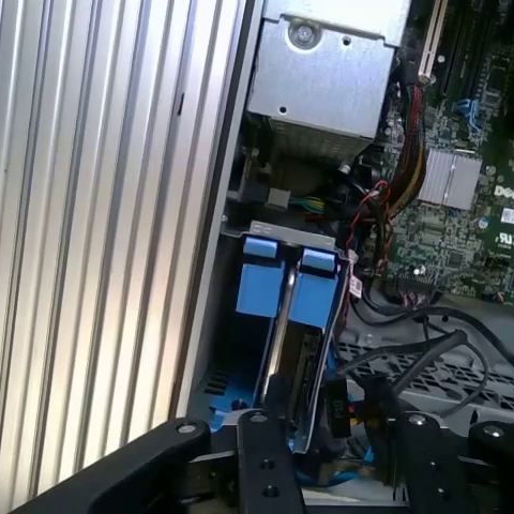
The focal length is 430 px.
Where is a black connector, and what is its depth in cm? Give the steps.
Position in the image: (342, 410)
Edges: (335, 378), (340, 437)
Apparent size = sqrt((340 - 335)^2 + (437 - 378)^2) = 59 px
Actual size ≈ 2.3 cm
Distance from the camera = focal length * actual size / apparent size = 430 * 2.3 / 59 = 16.8 cm
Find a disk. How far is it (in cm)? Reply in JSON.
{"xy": [293, 343], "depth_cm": 23.1}
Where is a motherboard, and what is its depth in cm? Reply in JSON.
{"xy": [487, 214], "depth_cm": 35.5}
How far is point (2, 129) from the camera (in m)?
0.358
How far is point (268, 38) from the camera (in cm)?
19.6
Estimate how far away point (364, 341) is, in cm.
37.6
